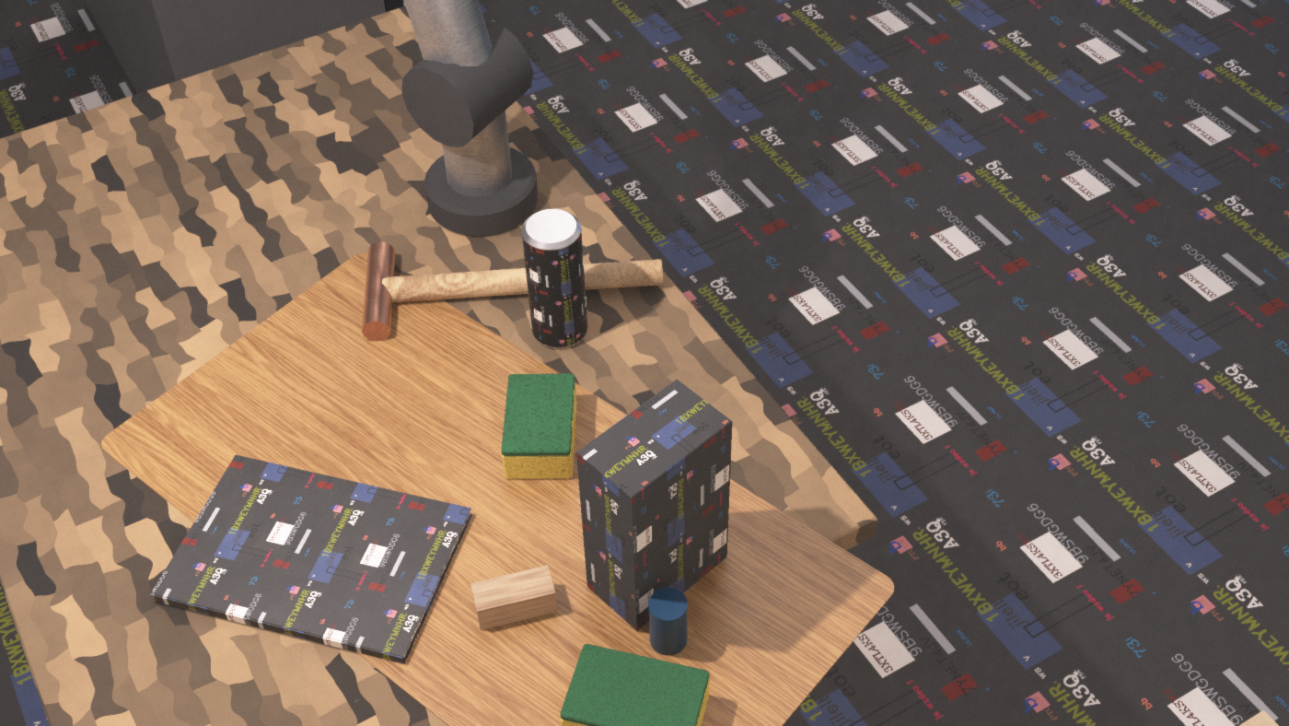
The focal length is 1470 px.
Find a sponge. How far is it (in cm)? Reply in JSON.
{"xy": [539, 427], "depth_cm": 126.8}
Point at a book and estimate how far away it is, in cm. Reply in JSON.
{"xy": [315, 557], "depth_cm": 121.4}
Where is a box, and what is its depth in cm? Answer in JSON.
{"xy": [656, 500], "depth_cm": 107.3}
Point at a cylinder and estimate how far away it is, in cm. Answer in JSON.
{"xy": [667, 621], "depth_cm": 112.1}
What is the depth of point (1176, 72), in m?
2.650
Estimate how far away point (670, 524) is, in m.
1.112
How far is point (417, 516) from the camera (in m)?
1.241
